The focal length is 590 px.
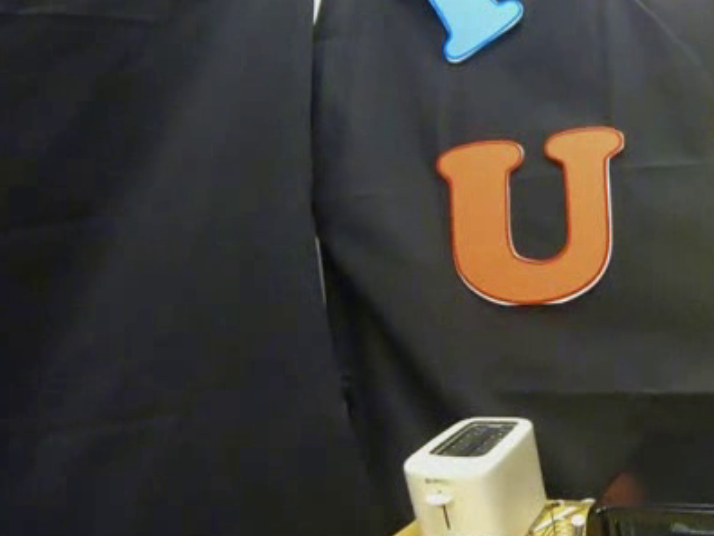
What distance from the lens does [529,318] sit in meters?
0.814

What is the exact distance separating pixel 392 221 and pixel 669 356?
1.620 feet

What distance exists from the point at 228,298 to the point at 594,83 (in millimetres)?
664

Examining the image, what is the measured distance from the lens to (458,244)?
2.921 feet

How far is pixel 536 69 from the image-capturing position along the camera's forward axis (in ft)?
2.707

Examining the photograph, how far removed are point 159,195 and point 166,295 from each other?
0.162 metres

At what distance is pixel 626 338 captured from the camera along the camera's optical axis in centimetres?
72.0

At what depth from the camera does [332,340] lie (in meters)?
0.995

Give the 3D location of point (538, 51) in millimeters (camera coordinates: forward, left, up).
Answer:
(824, -252, 391)

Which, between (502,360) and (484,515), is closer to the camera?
(484,515)

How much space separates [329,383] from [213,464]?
0.854ft

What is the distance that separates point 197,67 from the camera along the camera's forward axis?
0.895 meters

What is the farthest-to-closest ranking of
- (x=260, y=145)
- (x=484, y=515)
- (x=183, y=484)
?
1. (x=260, y=145)
2. (x=183, y=484)
3. (x=484, y=515)

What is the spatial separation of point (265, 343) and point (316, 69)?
21.84 inches

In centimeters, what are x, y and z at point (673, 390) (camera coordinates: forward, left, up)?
(67.0, -41.6, -19.1)

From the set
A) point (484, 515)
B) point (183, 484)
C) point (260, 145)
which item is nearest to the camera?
point (484, 515)

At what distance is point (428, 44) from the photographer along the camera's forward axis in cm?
95.5

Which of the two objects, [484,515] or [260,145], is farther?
[260,145]

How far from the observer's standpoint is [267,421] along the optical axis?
3.002 feet

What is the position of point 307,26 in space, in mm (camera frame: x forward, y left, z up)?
(1013, 140, 498)

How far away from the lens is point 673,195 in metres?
0.683

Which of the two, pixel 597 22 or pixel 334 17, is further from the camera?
pixel 334 17

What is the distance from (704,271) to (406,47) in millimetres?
674
